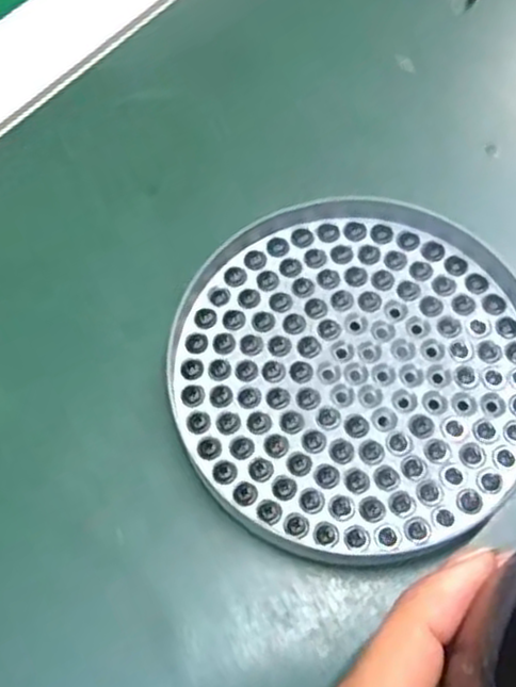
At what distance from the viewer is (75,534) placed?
0.248 metres

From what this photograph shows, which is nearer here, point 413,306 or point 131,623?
point 131,623

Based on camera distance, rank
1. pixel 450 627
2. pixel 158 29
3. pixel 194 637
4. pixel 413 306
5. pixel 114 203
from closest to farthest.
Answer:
pixel 450 627 < pixel 194 637 < pixel 413 306 < pixel 114 203 < pixel 158 29

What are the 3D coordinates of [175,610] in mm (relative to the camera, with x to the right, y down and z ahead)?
(-25, 80, 238)

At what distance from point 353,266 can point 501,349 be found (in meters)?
0.054

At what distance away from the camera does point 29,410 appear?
0.849 ft

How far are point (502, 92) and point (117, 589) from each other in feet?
0.748

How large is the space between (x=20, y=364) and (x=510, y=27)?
0.227 meters

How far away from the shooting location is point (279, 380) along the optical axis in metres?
0.251

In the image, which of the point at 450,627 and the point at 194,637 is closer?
the point at 450,627

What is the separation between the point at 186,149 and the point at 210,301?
2.64 inches

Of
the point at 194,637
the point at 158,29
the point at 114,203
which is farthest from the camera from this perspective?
the point at 158,29

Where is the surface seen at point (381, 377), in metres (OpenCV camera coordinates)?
(0.038, 0.011, 0.252)

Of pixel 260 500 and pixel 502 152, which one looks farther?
pixel 502 152

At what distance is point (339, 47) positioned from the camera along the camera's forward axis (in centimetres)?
31.5

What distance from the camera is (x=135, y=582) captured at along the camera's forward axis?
242 millimetres

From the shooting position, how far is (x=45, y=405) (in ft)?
0.851

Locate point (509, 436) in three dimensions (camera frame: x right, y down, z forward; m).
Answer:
(0.076, 0.028, 0.244)

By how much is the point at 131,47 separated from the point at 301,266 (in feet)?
0.391

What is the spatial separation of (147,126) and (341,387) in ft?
0.411

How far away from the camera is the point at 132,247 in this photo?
28.2cm

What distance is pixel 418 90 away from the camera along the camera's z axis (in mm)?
311

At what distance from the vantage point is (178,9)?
0.321m
